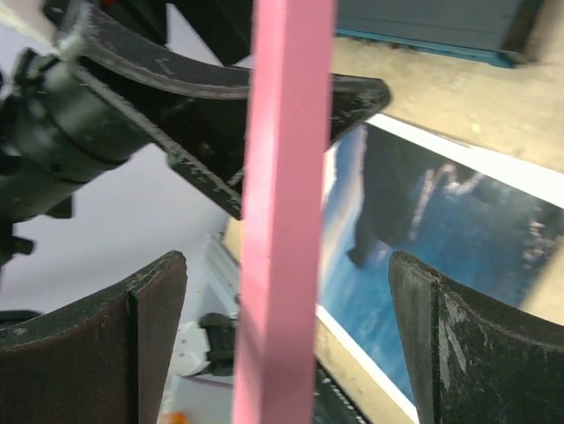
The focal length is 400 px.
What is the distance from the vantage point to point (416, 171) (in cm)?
46.5

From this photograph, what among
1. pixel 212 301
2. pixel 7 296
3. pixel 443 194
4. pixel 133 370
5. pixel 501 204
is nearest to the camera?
pixel 133 370

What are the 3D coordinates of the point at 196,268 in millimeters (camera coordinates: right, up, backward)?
(-193, -128, -909)

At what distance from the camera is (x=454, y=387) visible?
0.089 m

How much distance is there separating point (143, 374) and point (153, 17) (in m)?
0.162

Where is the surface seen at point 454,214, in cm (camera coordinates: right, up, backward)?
(18.6, -0.3, -42.3)

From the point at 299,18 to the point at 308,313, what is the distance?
9.1cm

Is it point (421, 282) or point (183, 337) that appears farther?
point (183, 337)

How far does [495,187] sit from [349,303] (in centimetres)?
24.4

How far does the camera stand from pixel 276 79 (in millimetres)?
125

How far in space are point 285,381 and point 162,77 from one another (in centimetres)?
10.0

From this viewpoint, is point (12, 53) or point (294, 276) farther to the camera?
point (12, 53)

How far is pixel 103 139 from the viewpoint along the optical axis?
0.186 meters

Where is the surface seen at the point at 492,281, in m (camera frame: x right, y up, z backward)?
(0.208, -0.069, -0.386)

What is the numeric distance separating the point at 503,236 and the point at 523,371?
363 millimetres

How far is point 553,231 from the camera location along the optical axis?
344 millimetres

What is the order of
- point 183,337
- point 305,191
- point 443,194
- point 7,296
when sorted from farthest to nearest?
point 7,296 → point 183,337 → point 443,194 → point 305,191

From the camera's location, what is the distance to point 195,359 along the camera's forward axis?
561mm

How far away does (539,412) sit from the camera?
0.198ft

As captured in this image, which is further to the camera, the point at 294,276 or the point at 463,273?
the point at 463,273

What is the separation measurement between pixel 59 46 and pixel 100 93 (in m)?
0.016

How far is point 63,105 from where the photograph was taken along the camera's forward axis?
0.178 meters

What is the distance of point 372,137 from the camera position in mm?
523
